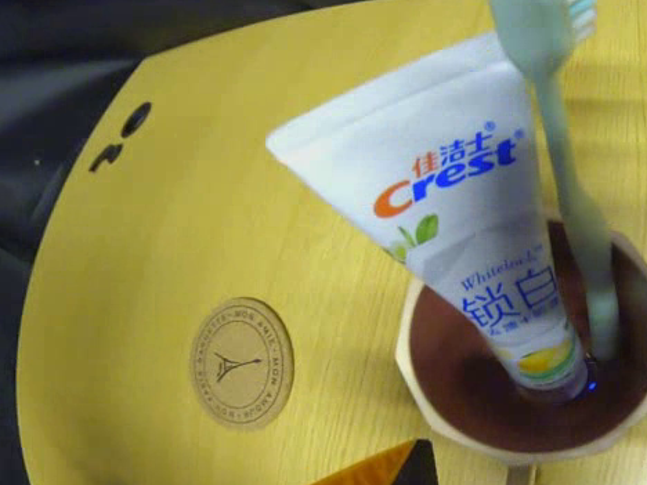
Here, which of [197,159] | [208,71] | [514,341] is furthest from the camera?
[208,71]

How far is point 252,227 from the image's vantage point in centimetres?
32.7

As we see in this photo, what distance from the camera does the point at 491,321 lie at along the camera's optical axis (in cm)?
10.6

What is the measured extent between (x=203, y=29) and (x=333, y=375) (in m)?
0.498

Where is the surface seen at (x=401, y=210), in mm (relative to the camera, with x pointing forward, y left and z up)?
(86, -15, 7)

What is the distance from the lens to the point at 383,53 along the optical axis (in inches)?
13.43

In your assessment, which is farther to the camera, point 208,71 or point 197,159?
point 208,71

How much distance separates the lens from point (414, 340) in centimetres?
13.1

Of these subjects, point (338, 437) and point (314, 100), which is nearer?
point (338, 437)

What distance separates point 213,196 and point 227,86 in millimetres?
156

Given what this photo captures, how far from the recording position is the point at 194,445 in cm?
29.0

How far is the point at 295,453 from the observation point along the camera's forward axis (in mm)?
244

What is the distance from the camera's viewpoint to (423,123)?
77 mm

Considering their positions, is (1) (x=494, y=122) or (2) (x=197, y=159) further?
(2) (x=197, y=159)

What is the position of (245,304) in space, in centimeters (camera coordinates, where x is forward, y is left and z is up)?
(30.2, 5.6, -4.6)

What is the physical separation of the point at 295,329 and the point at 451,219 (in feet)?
0.664

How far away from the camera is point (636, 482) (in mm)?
140

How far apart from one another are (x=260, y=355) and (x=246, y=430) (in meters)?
0.057

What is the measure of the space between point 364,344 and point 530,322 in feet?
0.479

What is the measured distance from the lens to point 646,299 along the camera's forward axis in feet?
0.324

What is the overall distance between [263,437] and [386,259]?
150mm

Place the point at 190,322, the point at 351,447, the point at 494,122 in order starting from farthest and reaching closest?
the point at 190,322
the point at 351,447
the point at 494,122

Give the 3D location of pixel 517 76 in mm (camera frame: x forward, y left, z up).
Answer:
(71, -33, 35)
